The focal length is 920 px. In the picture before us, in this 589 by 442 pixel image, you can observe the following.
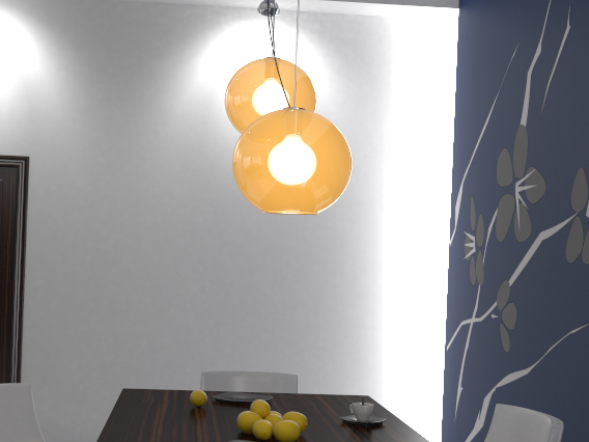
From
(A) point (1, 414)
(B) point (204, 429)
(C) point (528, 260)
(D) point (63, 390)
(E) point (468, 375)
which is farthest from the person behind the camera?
(D) point (63, 390)

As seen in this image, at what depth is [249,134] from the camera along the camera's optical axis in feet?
8.78

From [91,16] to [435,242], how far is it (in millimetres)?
2953

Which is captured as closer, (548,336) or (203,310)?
(548,336)

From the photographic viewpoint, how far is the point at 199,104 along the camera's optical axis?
662cm

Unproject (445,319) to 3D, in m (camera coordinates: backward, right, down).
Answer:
(-6.76, 1.10, 0.72)

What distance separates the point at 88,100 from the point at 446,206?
2694 millimetres

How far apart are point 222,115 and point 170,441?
3.98m

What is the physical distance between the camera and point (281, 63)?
3.50 metres

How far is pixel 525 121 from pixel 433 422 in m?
2.57

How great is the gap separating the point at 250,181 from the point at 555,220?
8.05 ft

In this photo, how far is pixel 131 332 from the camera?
6.49 metres

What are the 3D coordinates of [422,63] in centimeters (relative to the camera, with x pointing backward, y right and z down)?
(-682, 93, -114)

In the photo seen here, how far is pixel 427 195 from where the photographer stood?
678 cm

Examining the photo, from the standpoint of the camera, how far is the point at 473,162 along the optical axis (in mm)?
6031

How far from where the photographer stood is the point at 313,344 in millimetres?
6637

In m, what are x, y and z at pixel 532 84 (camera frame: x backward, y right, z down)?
(-5.07, 1.28, -0.73)

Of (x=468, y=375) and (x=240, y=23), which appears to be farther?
(x=240, y=23)

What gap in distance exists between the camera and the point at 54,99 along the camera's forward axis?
21.3 ft

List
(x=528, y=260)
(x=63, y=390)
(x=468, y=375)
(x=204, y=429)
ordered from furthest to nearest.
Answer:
(x=63, y=390), (x=468, y=375), (x=528, y=260), (x=204, y=429)

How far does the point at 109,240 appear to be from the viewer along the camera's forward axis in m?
6.50

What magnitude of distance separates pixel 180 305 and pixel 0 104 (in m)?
1.91

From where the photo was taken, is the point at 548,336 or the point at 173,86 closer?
the point at 548,336
